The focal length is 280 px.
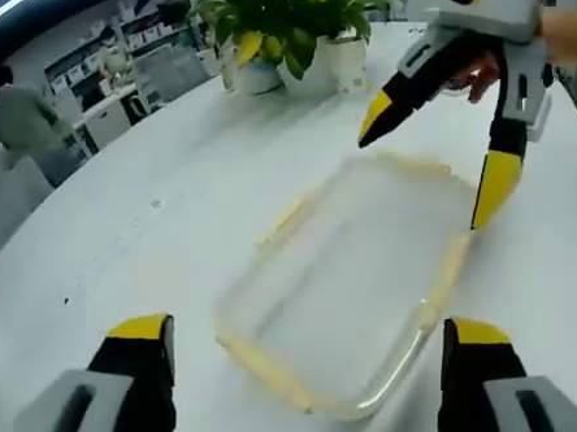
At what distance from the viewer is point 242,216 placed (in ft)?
1.03

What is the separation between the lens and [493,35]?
4.73 inches

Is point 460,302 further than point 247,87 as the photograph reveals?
No

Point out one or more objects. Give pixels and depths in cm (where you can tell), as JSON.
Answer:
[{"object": "white table", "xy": [81, 248], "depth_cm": 36.5}, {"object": "clear plastic container", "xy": [347, 274]}, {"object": "white pot", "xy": [348, 65], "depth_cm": 42.3}]

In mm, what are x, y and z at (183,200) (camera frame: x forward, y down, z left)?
(372, -20, 150)

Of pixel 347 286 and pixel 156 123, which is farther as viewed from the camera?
pixel 156 123

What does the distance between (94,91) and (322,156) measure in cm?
534.9

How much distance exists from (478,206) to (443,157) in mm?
193

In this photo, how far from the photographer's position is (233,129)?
50.8 cm

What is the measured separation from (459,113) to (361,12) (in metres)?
0.27

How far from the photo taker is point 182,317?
0.23m

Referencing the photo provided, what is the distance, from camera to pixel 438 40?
15.6cm

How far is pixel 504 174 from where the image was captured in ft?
0.39

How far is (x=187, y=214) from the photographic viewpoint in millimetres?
345

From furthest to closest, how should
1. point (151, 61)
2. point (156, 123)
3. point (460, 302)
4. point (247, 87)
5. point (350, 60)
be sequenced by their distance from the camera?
point (151, 61) > point (156, 123) > point (247, 87) > point (350, 60) > point (460, 302)

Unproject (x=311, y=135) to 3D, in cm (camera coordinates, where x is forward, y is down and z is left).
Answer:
(40.9, -12.4, -3.4)

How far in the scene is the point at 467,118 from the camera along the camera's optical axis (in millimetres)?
340

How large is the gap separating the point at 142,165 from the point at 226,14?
0.35m
